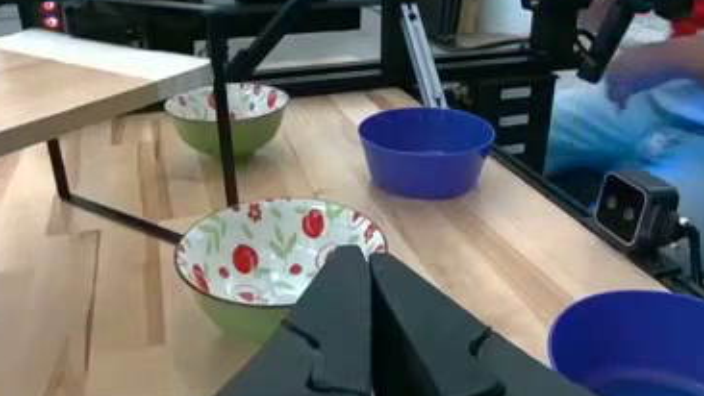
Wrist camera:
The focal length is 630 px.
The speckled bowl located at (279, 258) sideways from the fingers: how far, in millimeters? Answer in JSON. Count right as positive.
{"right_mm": -36}
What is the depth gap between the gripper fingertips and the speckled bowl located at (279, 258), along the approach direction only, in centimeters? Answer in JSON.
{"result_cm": 26.9}
